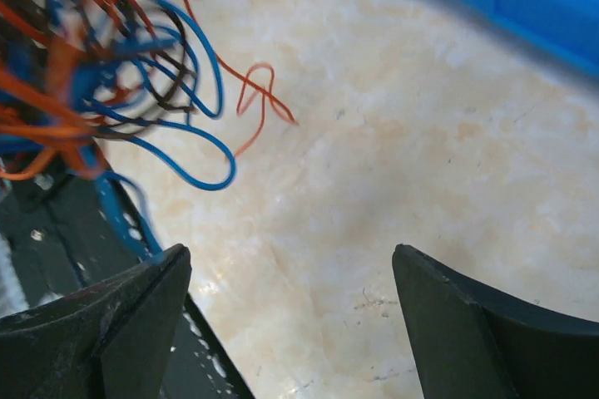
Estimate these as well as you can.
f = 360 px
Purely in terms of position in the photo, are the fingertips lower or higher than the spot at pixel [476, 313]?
higher
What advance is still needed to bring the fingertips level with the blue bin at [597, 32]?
9.1 centimetres
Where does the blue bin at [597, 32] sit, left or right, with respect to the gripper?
right
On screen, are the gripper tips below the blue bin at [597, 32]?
yes
